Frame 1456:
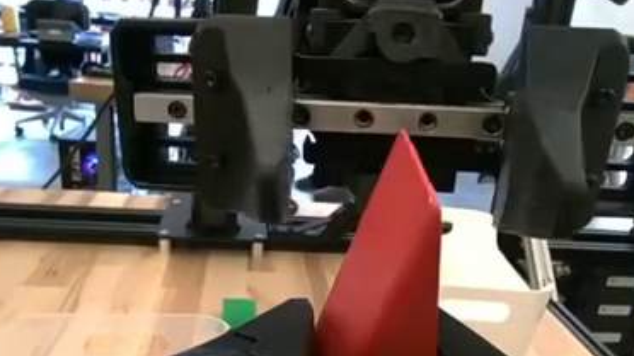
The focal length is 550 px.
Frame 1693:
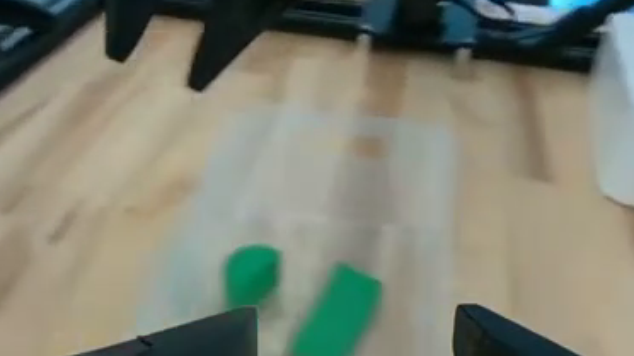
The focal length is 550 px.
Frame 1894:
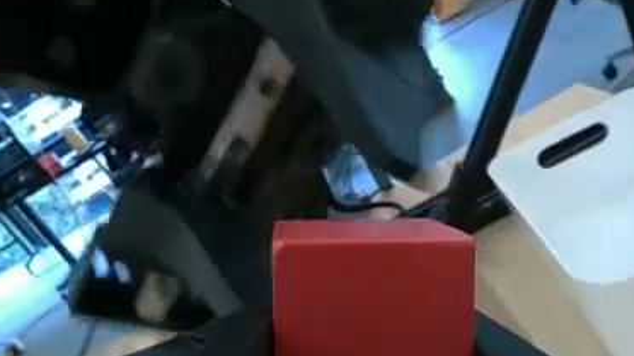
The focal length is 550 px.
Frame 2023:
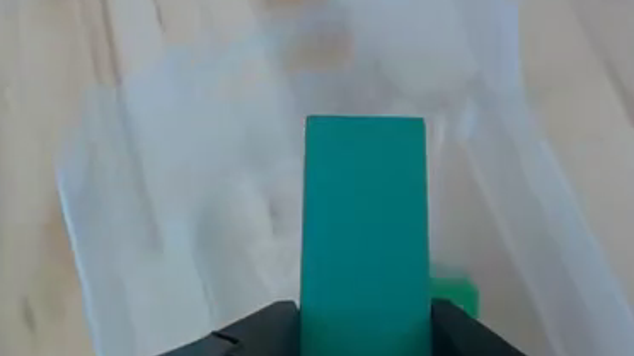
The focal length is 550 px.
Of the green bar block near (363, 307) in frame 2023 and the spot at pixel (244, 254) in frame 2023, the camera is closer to the green bar block near (363, 307) in frame 2023.
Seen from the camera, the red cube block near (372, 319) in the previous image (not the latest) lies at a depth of 8.6 centimetres.
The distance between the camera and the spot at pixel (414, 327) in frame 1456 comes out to 8.0 centimetres.
